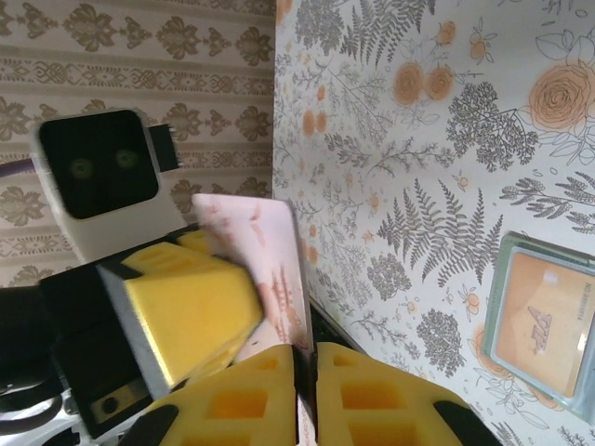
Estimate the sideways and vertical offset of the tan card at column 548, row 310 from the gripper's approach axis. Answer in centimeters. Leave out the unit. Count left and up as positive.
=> [-16.9, -8.6]
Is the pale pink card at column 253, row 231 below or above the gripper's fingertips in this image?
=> Above.
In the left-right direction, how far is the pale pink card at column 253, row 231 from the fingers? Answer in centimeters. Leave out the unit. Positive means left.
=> +1.3
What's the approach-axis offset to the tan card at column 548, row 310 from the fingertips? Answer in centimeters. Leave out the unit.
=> 12.6
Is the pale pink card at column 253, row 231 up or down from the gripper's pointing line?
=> up
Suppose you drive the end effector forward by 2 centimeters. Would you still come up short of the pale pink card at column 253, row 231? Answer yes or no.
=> No.
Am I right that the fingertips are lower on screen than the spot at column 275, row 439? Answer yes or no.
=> No.
